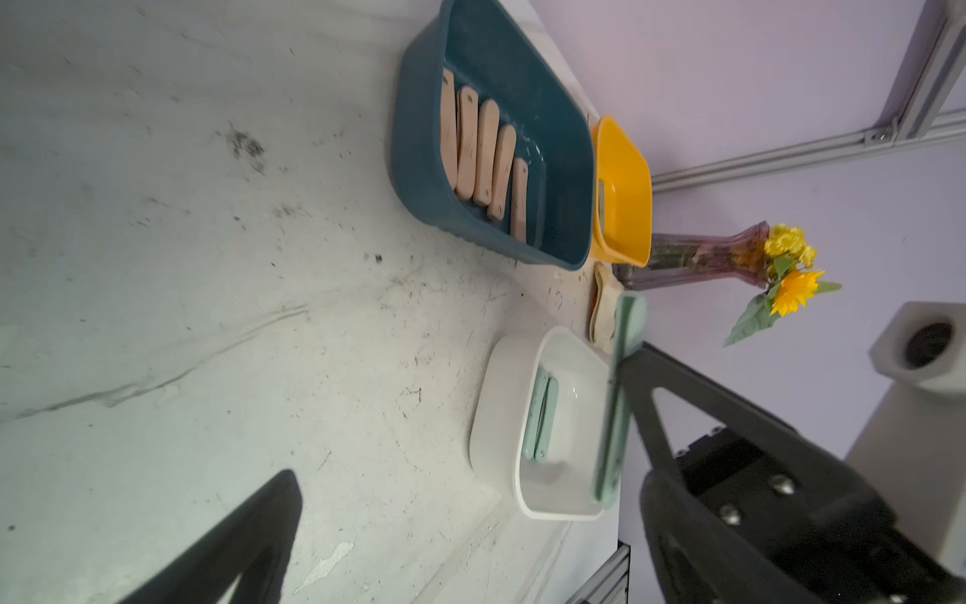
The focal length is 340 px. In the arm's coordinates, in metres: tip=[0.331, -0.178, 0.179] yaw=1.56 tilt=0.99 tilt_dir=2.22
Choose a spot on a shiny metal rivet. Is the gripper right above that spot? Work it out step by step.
Shiny metal rivet: at (783, 485)
Spot straight below the gripper: (268, 405)
Offset right in the picture: about 0.095 m
Offset up in the picture: about -0.012 m
Picture right, in the arm's axes = (cos(yaw), sin(yaw)) = (cos(1.56), sin(1.56)) = (0.011, 1.000)
Picture up, in the arm's axes = (-sin(yaw), cos(yaw)) = (-1.000, 0.011)
Move = offset right * picture right + offset up * picture up = 0.095 * (0.011, 1.000) + (-0.012) * (-1.000, 0.011) = (0.013, 0.095) m
Goal = tip + move = (0.331, -0.178) + (0.013, 0.095) = (0.344, -0.083) m
Length of the move = sqrt(0.013^2 + 0.095^2) = 0.096 m
Lined up (within 0.02 m)? 0.096 >= 0.02, so no
